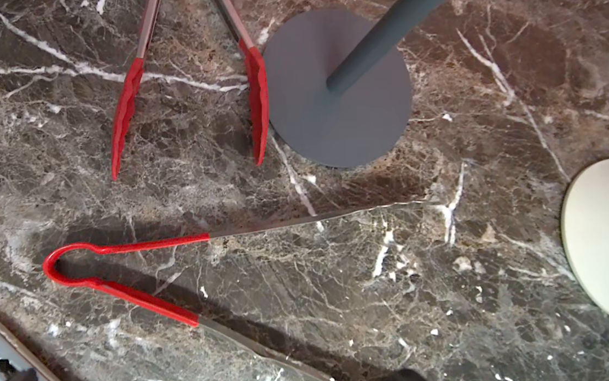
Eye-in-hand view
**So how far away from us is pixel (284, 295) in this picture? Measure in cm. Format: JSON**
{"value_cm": 30.1}

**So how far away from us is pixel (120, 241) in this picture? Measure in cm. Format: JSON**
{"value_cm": 26.2}

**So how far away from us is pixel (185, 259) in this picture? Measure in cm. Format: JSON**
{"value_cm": 27.8}

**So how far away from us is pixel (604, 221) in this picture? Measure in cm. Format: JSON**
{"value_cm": 40.7}

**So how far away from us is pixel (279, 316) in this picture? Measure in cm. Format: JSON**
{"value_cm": 29.7}

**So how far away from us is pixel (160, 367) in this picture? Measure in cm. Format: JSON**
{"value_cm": 26.0}

